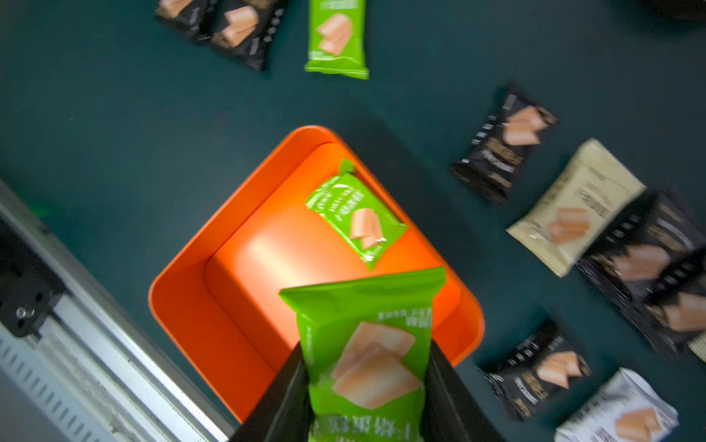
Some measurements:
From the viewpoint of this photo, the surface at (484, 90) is 0.219 meters away.
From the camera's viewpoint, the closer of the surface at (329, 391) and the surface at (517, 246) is the surface at (329, 391).
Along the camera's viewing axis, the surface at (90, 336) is 0.256 meters out.
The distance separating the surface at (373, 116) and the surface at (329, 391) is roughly 0.208 meters.
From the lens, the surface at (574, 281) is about 0.217 meters away.
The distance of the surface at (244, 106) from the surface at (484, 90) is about 0.221 meters.
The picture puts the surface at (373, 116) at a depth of 0.227 meters.
